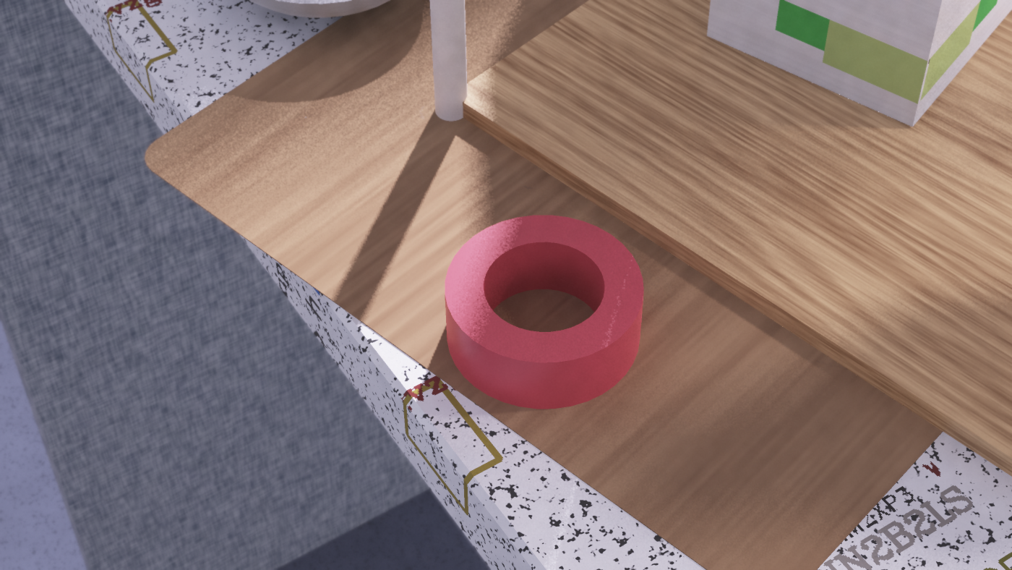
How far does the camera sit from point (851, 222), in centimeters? 47.8
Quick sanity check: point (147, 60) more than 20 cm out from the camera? Yes
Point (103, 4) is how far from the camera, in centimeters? 55.8
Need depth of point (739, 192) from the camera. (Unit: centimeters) 48.7
